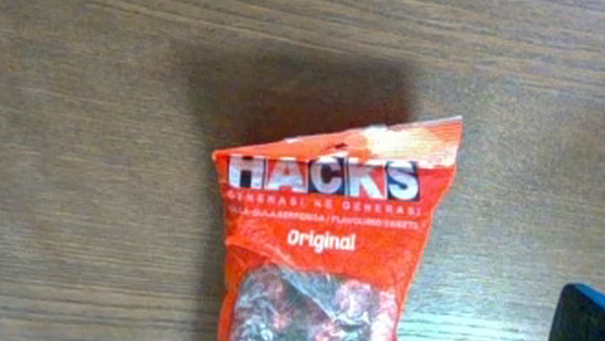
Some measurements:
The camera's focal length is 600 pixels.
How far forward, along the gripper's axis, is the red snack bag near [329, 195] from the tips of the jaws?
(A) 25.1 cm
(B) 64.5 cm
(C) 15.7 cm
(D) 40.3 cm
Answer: (C) 15.7 cm
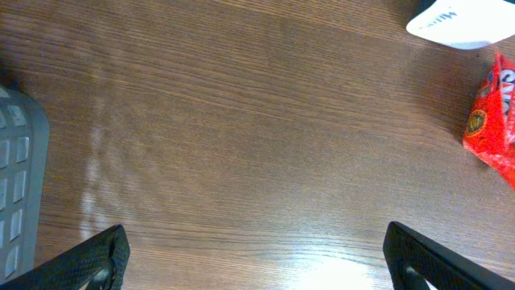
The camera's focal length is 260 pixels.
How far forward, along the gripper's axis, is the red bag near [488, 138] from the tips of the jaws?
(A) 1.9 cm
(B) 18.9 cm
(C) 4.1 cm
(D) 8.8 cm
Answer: (B) 18.9 cm
